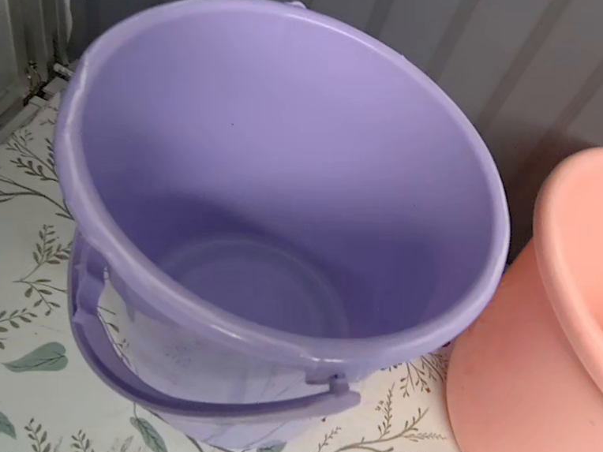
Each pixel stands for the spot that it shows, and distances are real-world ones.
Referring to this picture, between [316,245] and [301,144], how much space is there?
81mm

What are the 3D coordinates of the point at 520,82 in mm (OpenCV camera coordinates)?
(174, -106, 400)

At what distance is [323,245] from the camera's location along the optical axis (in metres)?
0.403

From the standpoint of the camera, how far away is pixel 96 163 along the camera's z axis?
0.240 m

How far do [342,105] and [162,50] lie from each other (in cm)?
10.9

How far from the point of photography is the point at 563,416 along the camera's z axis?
25.6 cm

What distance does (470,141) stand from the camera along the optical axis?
0.289 m

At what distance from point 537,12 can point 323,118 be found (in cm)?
17.3

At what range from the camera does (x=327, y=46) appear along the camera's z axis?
12.48 inches

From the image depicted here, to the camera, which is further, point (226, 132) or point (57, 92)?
point (57, 92)

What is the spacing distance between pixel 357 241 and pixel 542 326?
0.485 feet

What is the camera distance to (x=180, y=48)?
0.955ft

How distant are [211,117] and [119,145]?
0.249ft

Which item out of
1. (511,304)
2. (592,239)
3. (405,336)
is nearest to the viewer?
(405,336)

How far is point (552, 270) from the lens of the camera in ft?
0.795

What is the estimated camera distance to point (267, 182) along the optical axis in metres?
0.384

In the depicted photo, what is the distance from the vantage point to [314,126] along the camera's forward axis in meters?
0.348

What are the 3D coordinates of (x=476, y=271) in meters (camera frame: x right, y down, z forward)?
(0.081, 0.020, 0.234)

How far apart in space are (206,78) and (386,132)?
10.9 centimetres

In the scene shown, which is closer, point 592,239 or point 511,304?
point 511,304

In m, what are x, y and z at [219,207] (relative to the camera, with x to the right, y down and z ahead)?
(-0.056, -0.012, 0.397)

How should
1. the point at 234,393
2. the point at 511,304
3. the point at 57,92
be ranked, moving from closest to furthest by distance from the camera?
the point at 234,393 < the point at 511,304 < the point at 57,92

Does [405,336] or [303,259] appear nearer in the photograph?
[405,336]
